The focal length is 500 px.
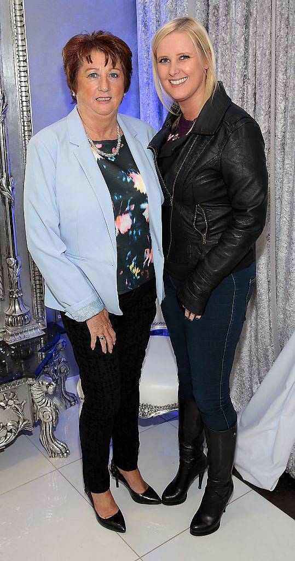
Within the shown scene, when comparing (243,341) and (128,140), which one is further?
(243,341)

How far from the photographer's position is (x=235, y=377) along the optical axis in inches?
93.7

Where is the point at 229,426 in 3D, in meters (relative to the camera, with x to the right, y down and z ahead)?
(0.28, 0.50, 1.72)

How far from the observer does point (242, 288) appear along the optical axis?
1.59 m

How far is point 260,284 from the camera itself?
83.5 inches

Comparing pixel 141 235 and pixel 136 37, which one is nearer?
pixel 141 235

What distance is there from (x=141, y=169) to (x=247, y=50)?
2.68 feet

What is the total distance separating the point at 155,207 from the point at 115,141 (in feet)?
0.79

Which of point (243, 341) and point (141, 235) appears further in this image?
point (243, 341)

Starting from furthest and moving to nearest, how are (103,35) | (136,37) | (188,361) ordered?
(136,37), (188,361), (103,35)

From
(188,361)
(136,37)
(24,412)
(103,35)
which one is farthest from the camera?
(136,37)

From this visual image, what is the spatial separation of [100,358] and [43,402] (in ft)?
2.44

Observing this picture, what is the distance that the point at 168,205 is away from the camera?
5.30ft

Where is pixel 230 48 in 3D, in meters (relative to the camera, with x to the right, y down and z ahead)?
(0.34, -0.94, 2.05)

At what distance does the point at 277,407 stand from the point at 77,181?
124 cm

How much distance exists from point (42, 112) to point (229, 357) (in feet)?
5.02

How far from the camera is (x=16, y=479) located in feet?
7.02

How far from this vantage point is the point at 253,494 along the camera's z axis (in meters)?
2.02

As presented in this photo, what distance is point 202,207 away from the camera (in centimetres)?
152

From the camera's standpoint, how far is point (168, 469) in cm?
218

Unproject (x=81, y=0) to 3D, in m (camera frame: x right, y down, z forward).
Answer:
(-0.32, -1.33, 2.40)

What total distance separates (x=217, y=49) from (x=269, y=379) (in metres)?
1.39

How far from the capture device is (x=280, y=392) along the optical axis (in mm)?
2055
